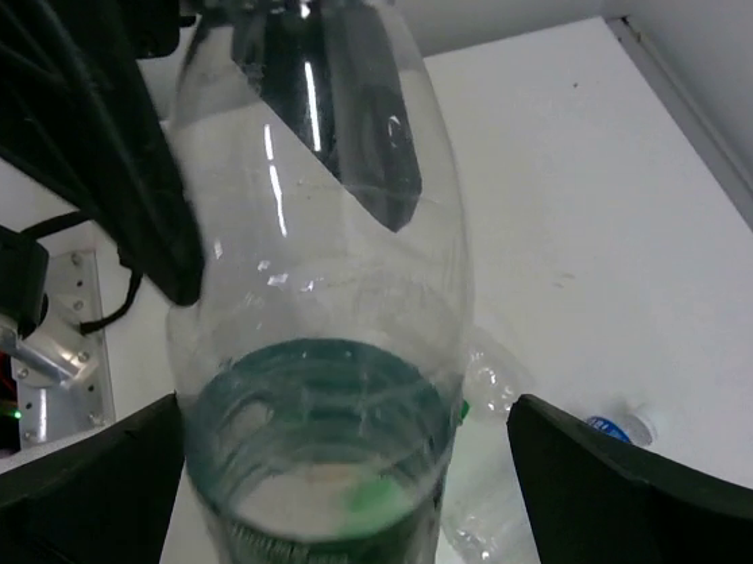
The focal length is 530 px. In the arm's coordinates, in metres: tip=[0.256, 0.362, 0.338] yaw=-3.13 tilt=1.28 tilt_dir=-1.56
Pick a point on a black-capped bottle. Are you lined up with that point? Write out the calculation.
Black-capped bottle: at (497, 547)
Spot straight below the gripper: (361, 519)
Gap right in the picture ≈ 0.117 m
Gap up in the picture ≈ -0.024 m
Picture right, in the arm's axes = (cos(yaw), sin(yaw)) = (cos(-3.13), sin(-3.13)) = (-1.000, -0.012)
Picture up, in the arm's axes = (-sin(yaw), cos(yaw)) = (0.012, -1.000)
Move = gap right × picture right + gap up × picture up = 0.117 × (-1.000, -0.012) + (-0.024) × (0.012, -1.000) = (-0.117, 0.023) m
Target = tip + move = (0.256, 0.362) + (-0.117, 0.023) = (0.139, 0.385) m
Distance to move = √((-0.117)² + 0.023²) = 0.119 m
Lined up (within 0.02 m)? 0.119 ≥ 0.02, so no
